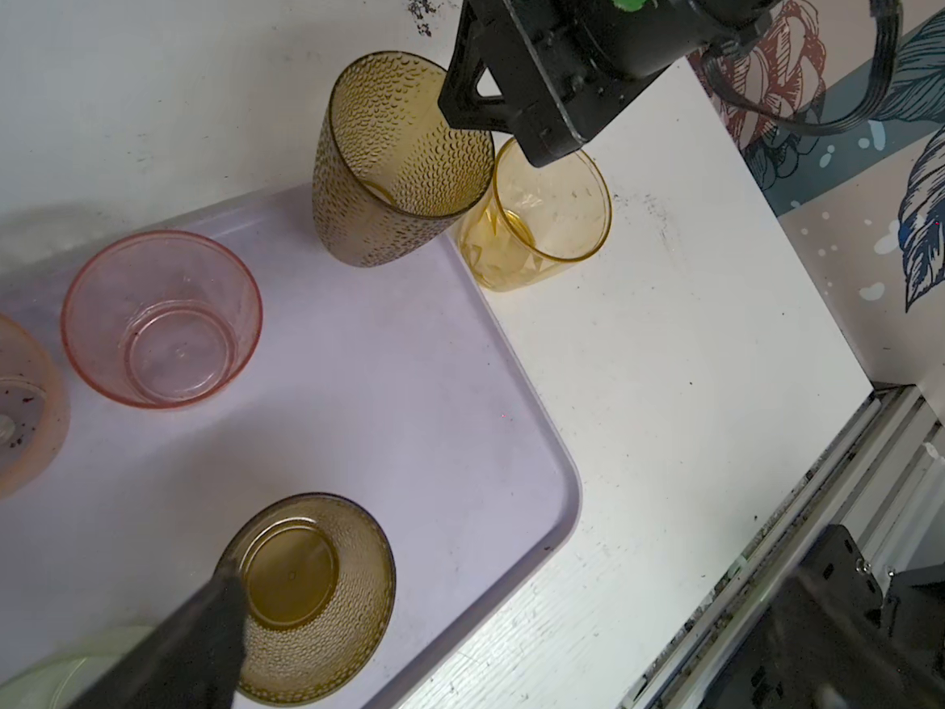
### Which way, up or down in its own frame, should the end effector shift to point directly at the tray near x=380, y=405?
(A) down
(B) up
A

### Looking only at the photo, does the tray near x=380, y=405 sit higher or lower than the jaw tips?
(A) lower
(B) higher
B

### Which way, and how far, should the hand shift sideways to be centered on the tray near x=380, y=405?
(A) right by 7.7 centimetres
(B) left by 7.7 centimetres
B

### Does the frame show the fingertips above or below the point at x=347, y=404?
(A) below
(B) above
A

